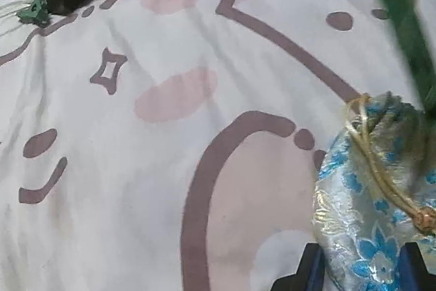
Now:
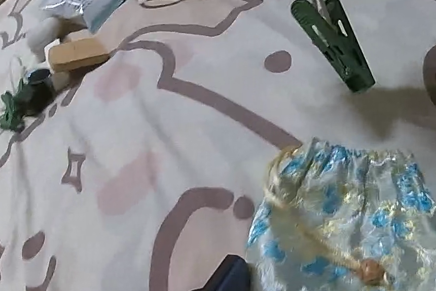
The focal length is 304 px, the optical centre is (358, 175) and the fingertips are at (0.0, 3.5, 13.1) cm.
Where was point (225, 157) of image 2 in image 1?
[286, 89]
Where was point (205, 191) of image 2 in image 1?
[266, 116]
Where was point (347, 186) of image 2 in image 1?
[411, 141]
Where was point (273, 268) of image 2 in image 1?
[351, 199]
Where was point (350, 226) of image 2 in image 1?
[410, 177]
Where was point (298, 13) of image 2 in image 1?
out of view
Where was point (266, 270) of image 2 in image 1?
[342, 199]
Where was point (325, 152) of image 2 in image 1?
[397, 107]
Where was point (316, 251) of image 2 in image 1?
[381, 192]
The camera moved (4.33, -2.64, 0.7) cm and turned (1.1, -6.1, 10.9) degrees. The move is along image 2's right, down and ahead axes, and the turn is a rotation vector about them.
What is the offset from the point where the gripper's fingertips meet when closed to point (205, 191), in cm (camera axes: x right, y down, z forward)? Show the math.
Match in image 1: (266, 116)
Lens distortion: too large to triangulate
Estimated depth ≈ 14.2 cm
Right of the camera ≈ -7.9 cm
Down from the camera ≈ 0.8 cm
Offset = (right, down, depth) − fingertips = (-7.9, 0.8, 14.2) − (0.0, 3.5, 13.1) = (-7.9, -2.7, 1.1) cm
Between the fingers? no
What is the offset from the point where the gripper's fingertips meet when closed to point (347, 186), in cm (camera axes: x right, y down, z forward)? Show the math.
Match in image 1: (411, 141)
Lens distortion: small
With the camera's turn undone = (411, 141) rotated by (-1.1, 6.1, -10.9) degrees = (438, 133)
Shift in x = 438 − 347 = 91 px
Pixels from centre = 438 − 358 = 80 px
Depth = (focal length × move right − pixels from centre × move ahead) / shift = (304 × 4.33 − 80 × 0.7) / 91 = (1316.32 − 56) / 91 = 1260.32 / 91 = 13.8 cm
Right of the camera = (x − centre x) × depth / focal length = (347 − 358) × 13.8 / 304 = -0.5 cm
Down from the camera = (y − centre y) × depth / focal length = (186 − 175) × 13.8 / 304 = 0.5 cm
Offset = (right, down, depth) − fingertips = (-0.5, 0.5, 13.8) − (0.0, 3.5, 13.1) = (-0.5, -3.0, 0.7) cm
Between the fingers? no
